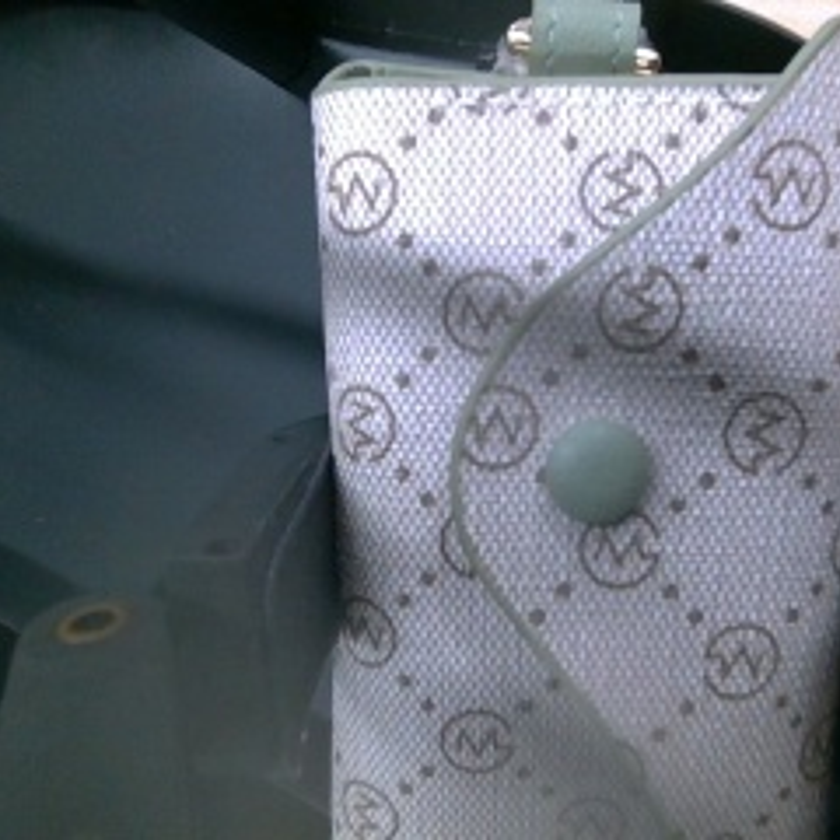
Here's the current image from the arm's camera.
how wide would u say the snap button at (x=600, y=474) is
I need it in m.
0.010

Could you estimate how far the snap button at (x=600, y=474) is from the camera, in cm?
7.5

